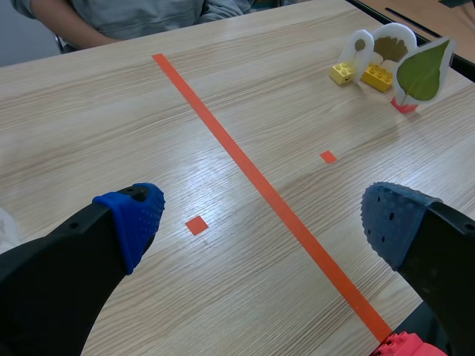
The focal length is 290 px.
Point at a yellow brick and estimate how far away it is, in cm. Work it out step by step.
Pixel: (375, 77)
Opposite edges: (373, 86), (383, 68)
Apparent size = √((383 − 373)² + (86 − 68)²) = 21 px
True size ≈ 3.7 cm
Distance from the camera = focal length × true size ÷ apparent size = 290 × 3.7 ÷ 21 = 51.1 cm
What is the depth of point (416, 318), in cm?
31.3
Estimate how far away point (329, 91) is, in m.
0.499
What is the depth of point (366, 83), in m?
0.523
